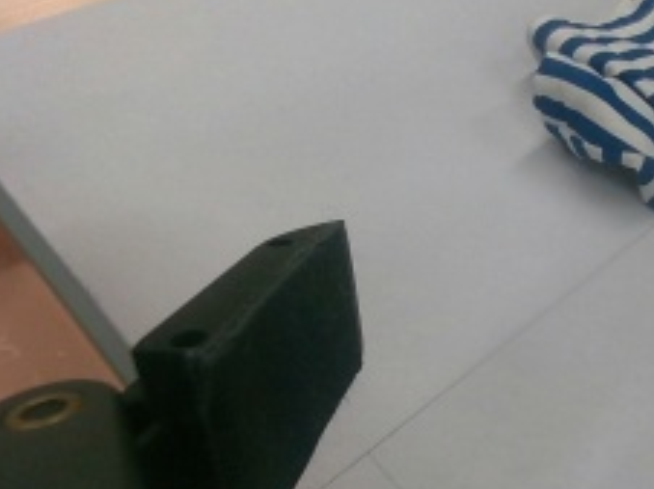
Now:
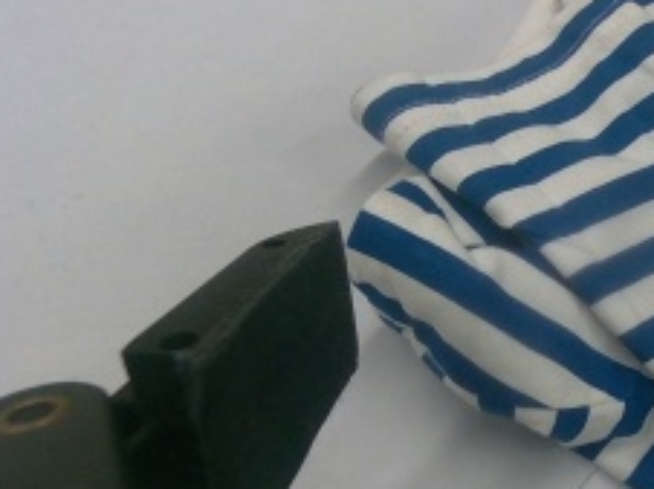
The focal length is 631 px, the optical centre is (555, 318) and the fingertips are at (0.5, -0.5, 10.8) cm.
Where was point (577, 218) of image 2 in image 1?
[653, 75]
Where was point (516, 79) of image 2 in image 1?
[617, 25]
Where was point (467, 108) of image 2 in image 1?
[590, 32]
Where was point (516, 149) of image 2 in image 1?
[618, 48]
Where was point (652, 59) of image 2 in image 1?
out of view
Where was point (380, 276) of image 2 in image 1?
[555, 88]
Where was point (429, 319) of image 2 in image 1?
[579, 107]
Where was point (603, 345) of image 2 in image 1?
out of view
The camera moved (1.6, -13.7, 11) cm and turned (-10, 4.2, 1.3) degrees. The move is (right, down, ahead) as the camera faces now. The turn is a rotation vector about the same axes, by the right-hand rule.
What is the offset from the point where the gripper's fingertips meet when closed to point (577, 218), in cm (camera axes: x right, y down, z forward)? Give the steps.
Match in image 1: (653, 75)
Lens distortion: small
With the camera's turn undone = (653, 75) rotated by (10, -4.2, -1.3) degrees = (605, -61)
Disparity in y = -61 - 218 = -279 px
Pixels from centre = -61 - 318 = -379 px
Depth = (focal length * move down - pixels from centre * move ahead) / disparity = (631 * (-13.7) - (-379) * 11) / (-279) = (-8644.7 - (-4169)) / (-279) = -4475.7 / (-279) = 16.0 cm
Right of the camera = (x - centre x) * depth / focal length = (577 - 555) * 16.0 / 631 = 0.6 cm
Down from the camera = (y - centre y) * depth / focal length = (218 - 318) * 16.0 / 631 = -2.5 cm
From the fingertips = (right, down, depth) - fingertips = (0.6, -2.5, 16.0) - (0.5, -0.5, 10.8) = (0.1, -2.0, 5.2) cm
Between the fingers? no
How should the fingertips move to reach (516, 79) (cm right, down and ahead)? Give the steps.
Match in image 1: (617, 25)
Lens distortion: small
With the camera's turn undone = (617, 25) rotated by (10, -4.2, -1.3) degrees = (566, -122)
Disparity in y = -122 - 79 = -201 px
Pixels from centre = -122 - 318 = -440 px
Depth = (focal length * move down - pixels from centre * move ahead) / disparity = (631 * (-13.7) - (-440) * 11) / (-201) = (-8644.7 - (-4840)) / (-201) = -3804.7 / (-201) = 18.9 cm
Right of the camera = (x - centre x) * depth / focal length = (516 - 555) * 18.9 / 631 = -1.2 cm
Down from the camera = (y - centre y) * depth / focal length = (79 - 318) * 18.9 / 631 = -7.2 cm
From the fingertips = (right, down, depth) - fingertips = (-1.2, -7.2, 18.9) - (0.5, -0.5, 10.8) = (-1.7, -6.7, 8.1) cm
Between the fingers? no
